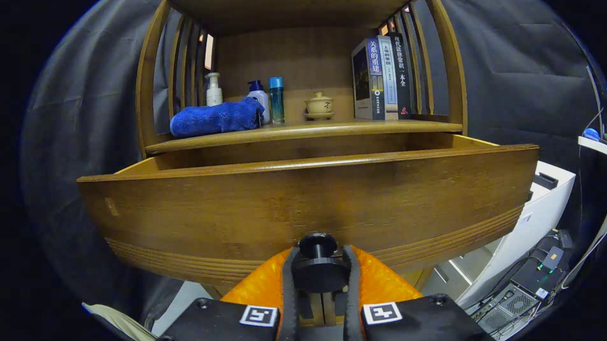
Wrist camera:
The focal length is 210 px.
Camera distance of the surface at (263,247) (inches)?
about 5.8 in
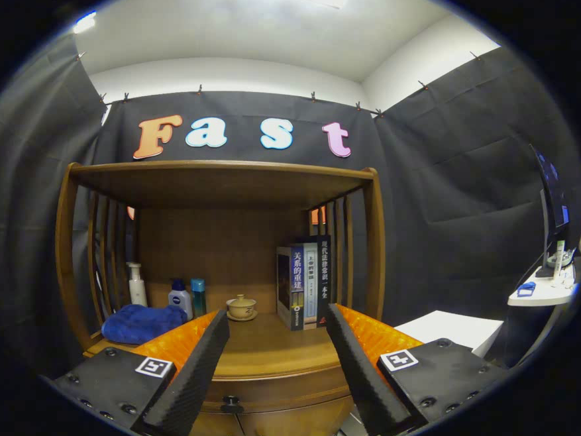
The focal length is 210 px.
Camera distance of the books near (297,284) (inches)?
about 19.0 in
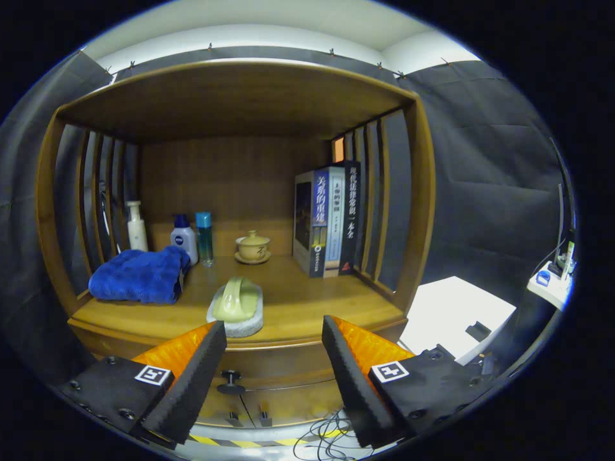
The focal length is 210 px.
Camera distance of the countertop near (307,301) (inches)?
about 12.8 in
